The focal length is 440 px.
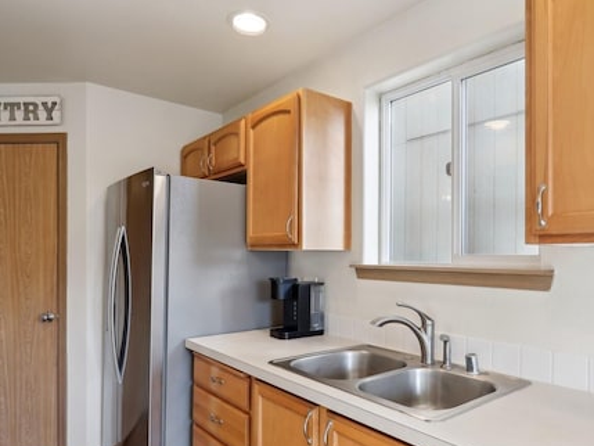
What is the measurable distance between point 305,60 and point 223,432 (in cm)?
191

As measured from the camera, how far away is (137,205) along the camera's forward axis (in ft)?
7.48

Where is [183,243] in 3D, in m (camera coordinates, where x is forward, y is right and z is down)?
(2.17, -0.53, 0.10)

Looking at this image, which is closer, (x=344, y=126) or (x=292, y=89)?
(x=344, y=126)

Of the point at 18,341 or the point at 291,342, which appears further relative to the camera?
the point at 18,341

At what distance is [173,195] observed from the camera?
2165mm

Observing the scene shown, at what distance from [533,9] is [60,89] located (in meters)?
2.81

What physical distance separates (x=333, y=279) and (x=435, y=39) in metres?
1.21

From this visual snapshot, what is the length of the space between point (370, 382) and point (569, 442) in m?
0.65

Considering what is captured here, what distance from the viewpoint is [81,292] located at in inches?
114

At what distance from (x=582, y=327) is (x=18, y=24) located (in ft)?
8.69

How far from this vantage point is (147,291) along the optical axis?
2.15 meters

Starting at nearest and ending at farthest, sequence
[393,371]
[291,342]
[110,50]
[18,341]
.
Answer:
1. [393,371]
2. [291,342]
3. [110,50]
4. [18,341]

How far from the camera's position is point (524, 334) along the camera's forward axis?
1381 millimetres

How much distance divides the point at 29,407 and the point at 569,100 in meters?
3.30

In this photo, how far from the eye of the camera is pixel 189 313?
2.17 m

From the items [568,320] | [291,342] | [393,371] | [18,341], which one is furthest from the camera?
[18,341]

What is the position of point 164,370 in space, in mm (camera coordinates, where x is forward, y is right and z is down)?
(2097, -610, 693)

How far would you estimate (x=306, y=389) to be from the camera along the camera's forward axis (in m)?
1.37

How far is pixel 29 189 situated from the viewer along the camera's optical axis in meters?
2.97

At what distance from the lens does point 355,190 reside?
212 centimetres

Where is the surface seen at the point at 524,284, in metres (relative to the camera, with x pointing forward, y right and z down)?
(1.39, 0.77, 0.21)

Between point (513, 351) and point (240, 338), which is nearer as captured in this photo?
point (513, 351)
